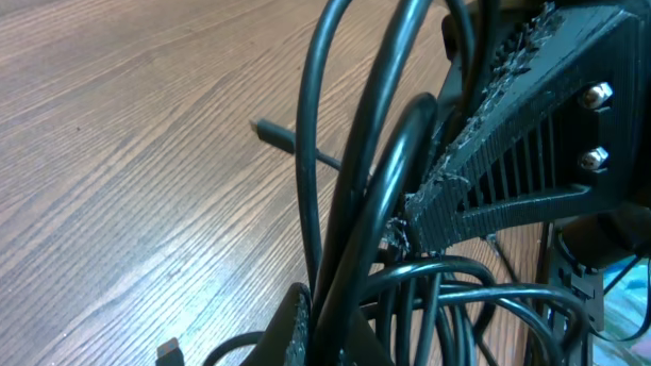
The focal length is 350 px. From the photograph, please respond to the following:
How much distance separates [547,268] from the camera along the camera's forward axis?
1.331ft

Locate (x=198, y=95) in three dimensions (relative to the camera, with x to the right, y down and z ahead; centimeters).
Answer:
(-16.5, -11.4, 44.9)

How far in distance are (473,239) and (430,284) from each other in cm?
36.0

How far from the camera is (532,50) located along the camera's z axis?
9.3cm

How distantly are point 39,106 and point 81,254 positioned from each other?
19.2cm

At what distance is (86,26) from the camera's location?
1.532 feet

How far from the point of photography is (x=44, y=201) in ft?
1.045

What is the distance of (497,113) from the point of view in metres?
0.091

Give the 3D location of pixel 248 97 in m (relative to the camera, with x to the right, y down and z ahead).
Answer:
(-0.105, -0.117, 0.471)

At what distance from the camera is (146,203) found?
34.4 centimetres

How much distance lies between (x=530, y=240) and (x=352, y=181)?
0.475 metres

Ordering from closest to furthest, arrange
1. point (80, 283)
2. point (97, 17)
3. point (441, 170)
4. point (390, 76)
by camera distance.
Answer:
point (390, 76)
point (441, 170)
point (80, 283)
point (97, 17)

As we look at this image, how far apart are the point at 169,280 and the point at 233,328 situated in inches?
2.82

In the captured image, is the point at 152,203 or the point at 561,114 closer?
the point at 561,114

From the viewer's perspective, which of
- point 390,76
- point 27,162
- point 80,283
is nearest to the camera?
point 390,76

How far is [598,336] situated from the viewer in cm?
38.8

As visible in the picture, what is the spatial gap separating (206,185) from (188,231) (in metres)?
0.057

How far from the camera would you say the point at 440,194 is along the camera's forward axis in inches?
3.68

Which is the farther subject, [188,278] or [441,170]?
[188,278]

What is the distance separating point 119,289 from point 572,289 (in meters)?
0.468

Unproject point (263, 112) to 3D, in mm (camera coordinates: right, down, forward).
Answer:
(-83, -95, 463)

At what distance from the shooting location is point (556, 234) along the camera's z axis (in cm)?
42.9

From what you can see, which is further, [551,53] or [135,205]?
[135,205]
